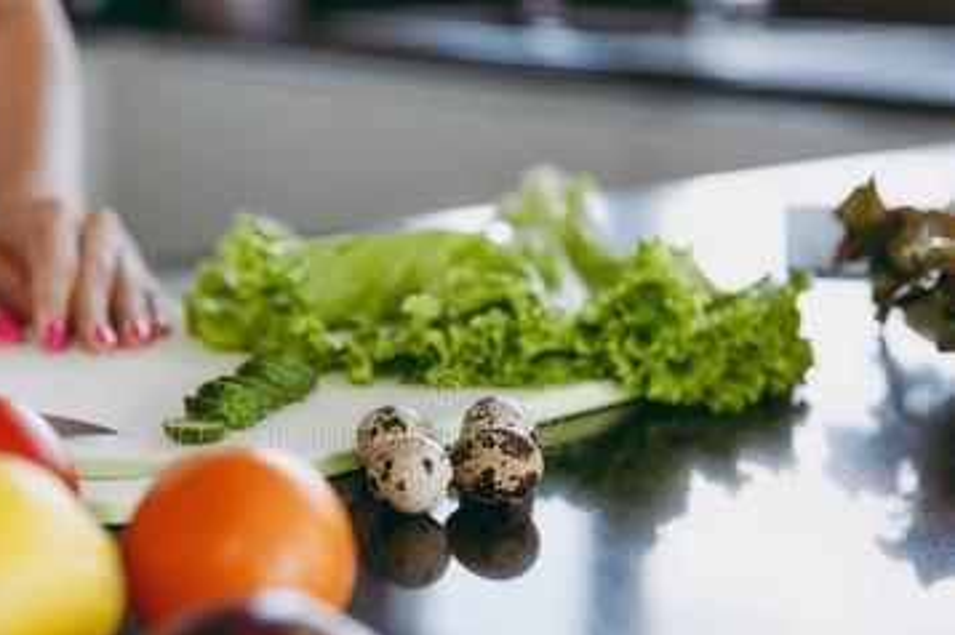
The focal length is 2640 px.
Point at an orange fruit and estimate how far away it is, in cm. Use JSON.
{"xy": [238, 532], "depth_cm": 74.6}
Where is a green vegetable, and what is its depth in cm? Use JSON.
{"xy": [500, 308], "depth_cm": 109.7}
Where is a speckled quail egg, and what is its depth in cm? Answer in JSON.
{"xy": [497, 465], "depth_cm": 94.2}
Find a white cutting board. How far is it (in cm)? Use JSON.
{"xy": [164, 398], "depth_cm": 108.0}
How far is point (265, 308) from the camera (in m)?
1.151
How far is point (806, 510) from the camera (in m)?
0.956
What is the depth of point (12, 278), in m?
1.238
